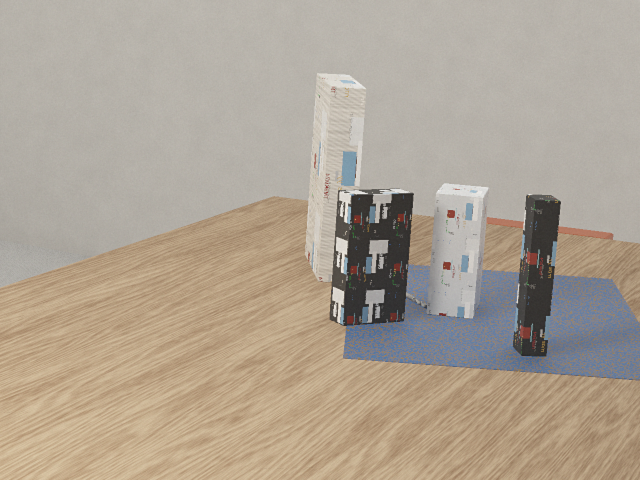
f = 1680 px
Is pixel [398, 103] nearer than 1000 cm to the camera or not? yep
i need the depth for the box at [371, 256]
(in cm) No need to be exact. about 224 cm
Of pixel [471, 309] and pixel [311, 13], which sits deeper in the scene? pixel [311, 13]
